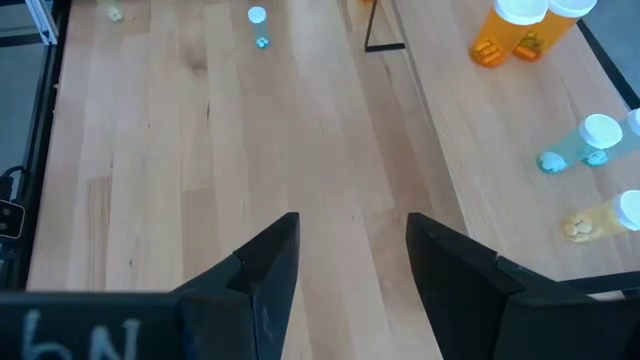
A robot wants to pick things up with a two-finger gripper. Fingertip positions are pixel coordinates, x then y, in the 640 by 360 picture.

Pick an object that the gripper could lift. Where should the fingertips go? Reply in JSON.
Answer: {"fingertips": [[556, 125], [586, 174]]}

